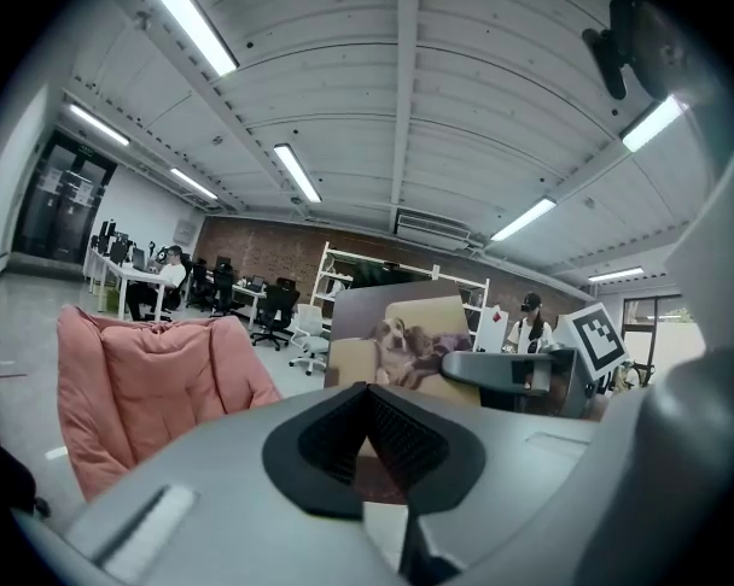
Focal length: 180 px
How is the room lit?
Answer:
It is lit mainly by long, bright white tube lights on the ceiling.
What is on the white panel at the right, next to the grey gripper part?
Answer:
It is a black and white square marker pattern.
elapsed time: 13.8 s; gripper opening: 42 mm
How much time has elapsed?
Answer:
The elapsed time is 13.8 s.
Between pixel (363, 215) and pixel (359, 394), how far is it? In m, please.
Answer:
I get 4.10 metres.
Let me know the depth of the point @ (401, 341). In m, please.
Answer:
Roughly 0.18 metres.
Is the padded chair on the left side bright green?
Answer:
No, the padded chair on the left is pink.
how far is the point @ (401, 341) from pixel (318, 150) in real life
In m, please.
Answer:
Looks like 2.85 metres.
